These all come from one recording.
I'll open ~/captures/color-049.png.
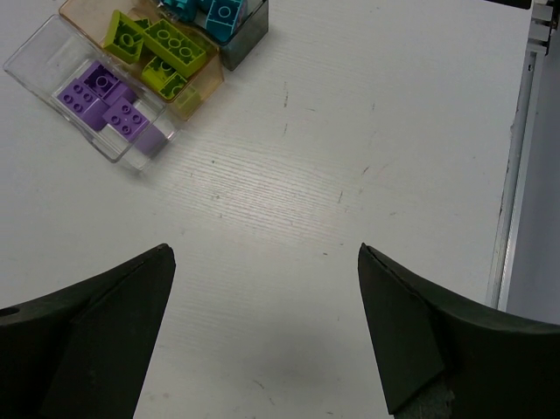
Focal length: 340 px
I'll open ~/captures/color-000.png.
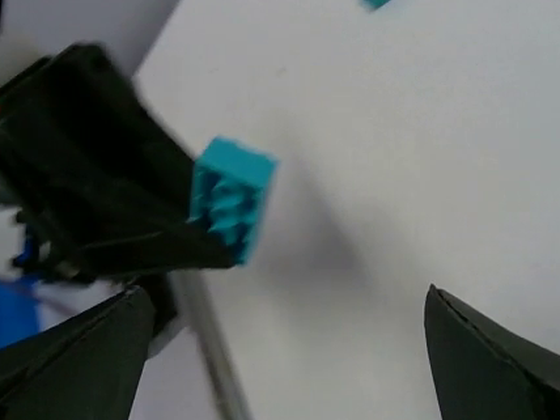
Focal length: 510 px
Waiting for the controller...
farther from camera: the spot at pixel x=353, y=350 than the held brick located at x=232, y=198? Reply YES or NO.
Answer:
YES
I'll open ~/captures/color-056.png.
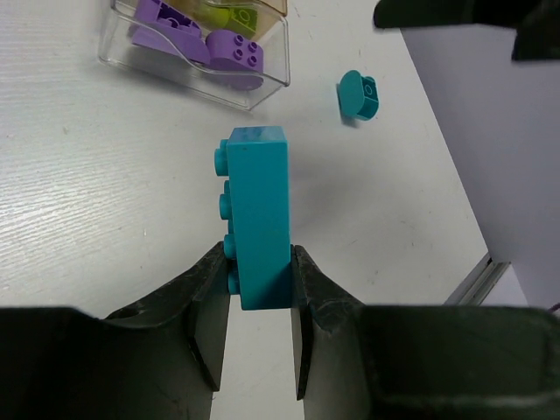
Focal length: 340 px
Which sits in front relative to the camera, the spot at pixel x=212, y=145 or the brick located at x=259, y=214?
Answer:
the brick located at x=259, y=214
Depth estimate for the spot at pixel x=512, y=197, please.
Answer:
approx. 64.3 cm
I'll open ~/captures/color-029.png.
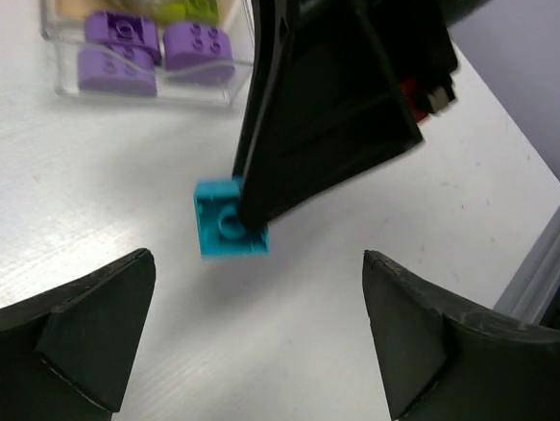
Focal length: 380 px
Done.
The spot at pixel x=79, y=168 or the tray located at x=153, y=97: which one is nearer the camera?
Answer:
the spot at pixel x=79, y=168
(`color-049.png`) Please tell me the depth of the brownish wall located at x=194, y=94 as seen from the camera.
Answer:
approx. 37.8 cm
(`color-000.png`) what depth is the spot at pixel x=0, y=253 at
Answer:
approx. 52.6 cm
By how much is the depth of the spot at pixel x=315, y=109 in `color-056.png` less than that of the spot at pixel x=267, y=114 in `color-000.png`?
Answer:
8.9 cm
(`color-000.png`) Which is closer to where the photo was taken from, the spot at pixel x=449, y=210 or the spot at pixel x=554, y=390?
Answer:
the spot at pixel x=554, y=390
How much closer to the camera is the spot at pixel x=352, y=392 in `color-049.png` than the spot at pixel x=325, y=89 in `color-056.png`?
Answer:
8.6 cm
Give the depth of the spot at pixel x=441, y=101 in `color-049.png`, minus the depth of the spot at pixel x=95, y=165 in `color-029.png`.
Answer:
12.4 cm
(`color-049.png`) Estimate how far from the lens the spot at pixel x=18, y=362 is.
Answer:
approx. 6.1 cm
